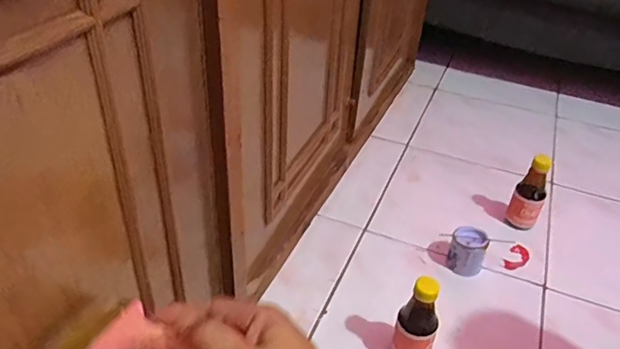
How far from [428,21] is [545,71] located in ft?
1.120

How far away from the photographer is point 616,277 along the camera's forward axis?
84.5cm

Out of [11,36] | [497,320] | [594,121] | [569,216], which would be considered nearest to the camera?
[11,36]

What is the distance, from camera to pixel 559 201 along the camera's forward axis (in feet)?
3.281

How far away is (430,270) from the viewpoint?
0.817 meters

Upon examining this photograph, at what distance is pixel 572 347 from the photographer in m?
0.724

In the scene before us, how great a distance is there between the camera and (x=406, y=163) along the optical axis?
107.7 centimetres

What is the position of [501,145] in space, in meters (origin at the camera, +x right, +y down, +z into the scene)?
(0.417, -0.063, 1.114)

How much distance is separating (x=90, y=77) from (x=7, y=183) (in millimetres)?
87

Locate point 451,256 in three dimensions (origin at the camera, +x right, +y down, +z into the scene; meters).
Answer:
(0.226, 0.131, 0.822)

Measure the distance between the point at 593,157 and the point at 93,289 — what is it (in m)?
1.088

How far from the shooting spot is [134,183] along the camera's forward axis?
1.420 feet

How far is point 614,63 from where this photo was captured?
128.9cm

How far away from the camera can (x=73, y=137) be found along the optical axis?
36.5 centimetres

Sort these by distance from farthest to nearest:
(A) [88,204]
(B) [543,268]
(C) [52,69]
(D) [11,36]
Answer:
(B) [543,268], (A) [88,204], (C) [52,69], (D) [11,36]

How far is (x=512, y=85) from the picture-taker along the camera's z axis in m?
1.402

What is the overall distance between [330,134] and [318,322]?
354 millimetres

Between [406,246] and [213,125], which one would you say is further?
[406,246]

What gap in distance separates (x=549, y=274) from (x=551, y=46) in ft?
2.294

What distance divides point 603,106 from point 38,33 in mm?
1408

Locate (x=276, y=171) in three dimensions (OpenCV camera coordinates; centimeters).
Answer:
(-4.7, -0.4, 72.7)

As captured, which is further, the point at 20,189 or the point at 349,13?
the point at 349,13

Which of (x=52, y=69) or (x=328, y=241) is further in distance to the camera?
(x=328, y=241)
